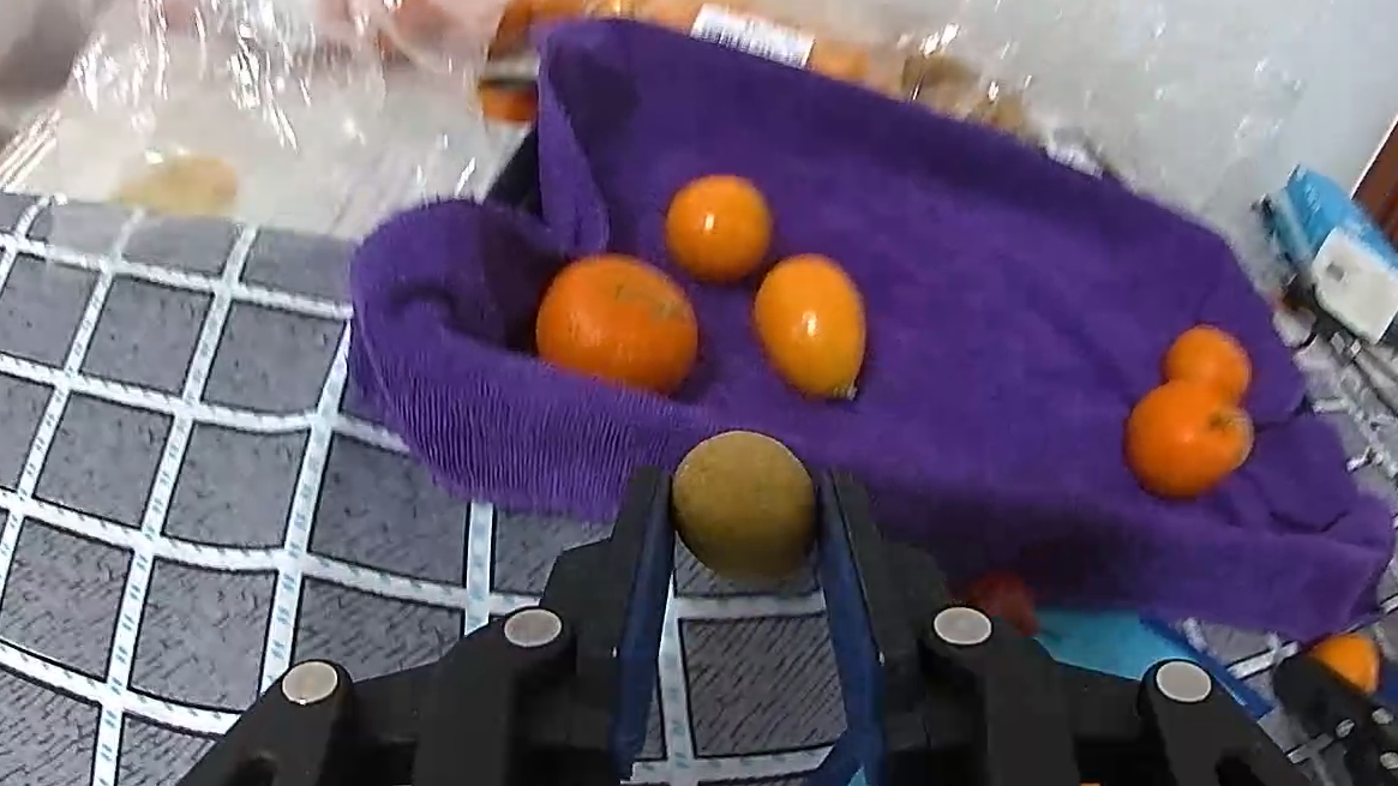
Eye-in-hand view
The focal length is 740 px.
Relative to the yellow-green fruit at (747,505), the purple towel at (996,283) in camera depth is farther.
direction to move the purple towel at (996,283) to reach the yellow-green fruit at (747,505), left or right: left
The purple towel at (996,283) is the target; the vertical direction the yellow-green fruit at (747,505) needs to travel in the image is up.
